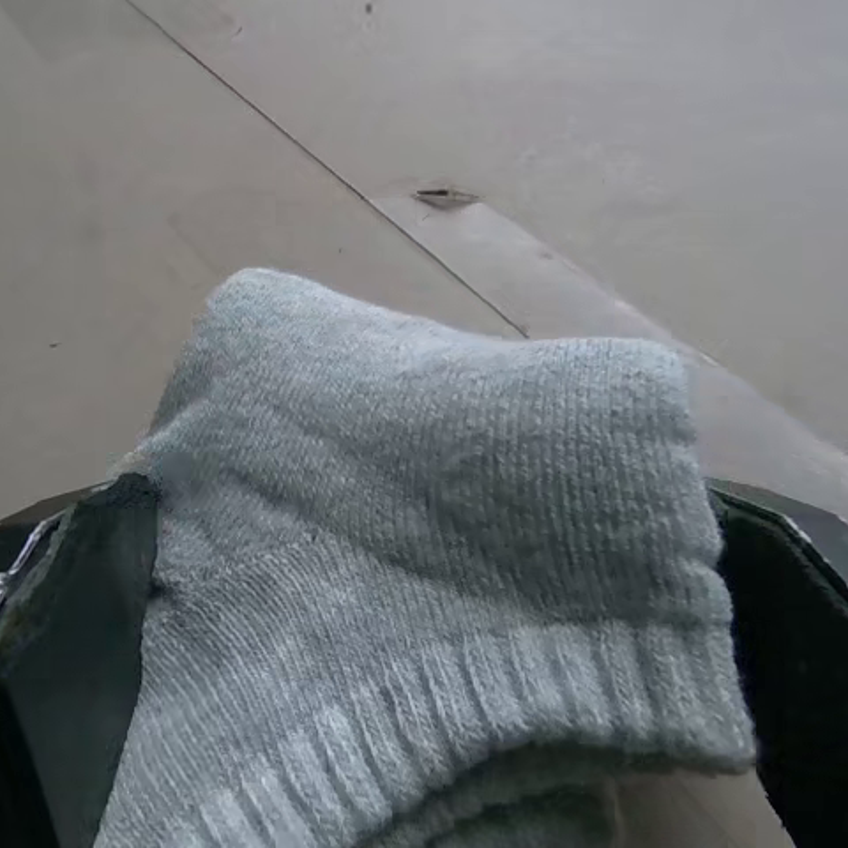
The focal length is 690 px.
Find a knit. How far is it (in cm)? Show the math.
Location: (440, 610)
Opposite edges: (158, 559), (716, 559)
Size in pixels = 716 − 158 = 558 px
Real size ≈ 6.8 cm
Distance from the camera = focal length × real size ÷ size in pixels = 690 × 6.8 ÷ 558 = 8.4 cm
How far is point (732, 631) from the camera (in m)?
0.072
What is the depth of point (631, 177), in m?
0.170
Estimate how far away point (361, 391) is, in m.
0.096
